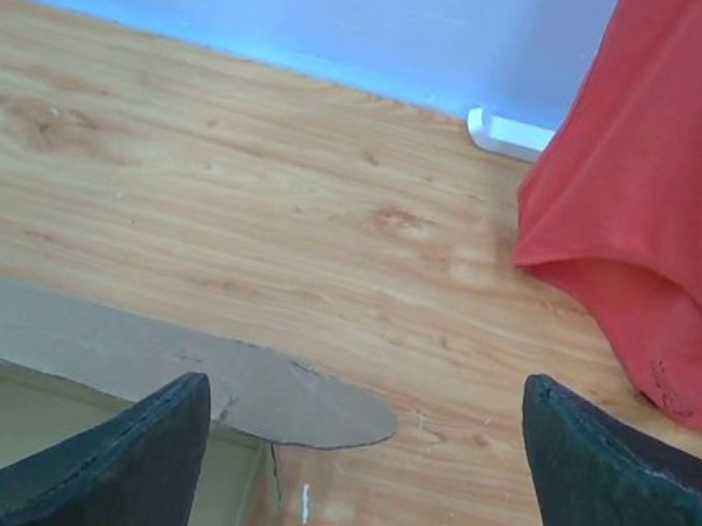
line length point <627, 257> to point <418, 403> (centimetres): 18
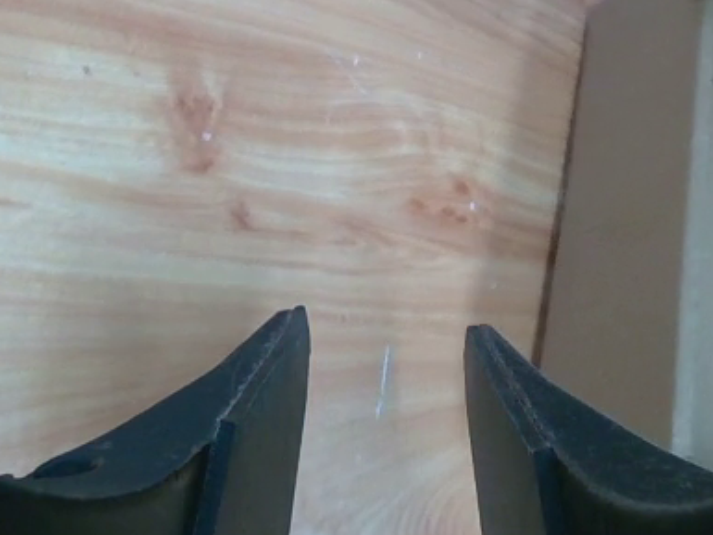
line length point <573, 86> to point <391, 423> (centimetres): 15
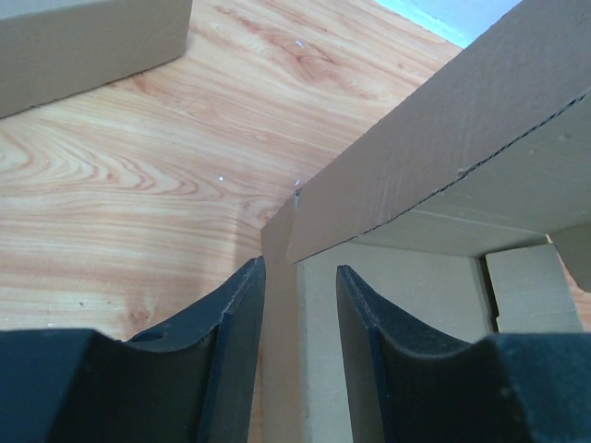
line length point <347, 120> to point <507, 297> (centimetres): 23
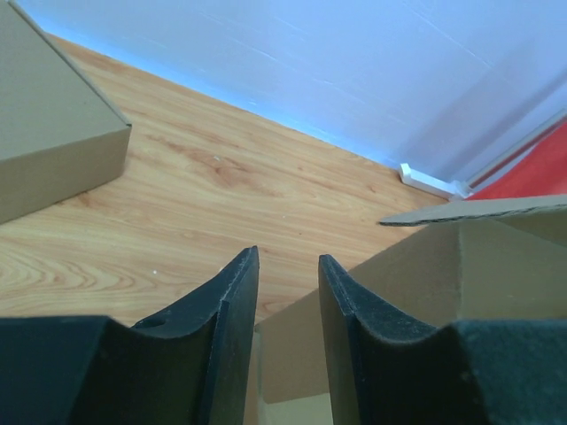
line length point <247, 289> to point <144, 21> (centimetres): 47
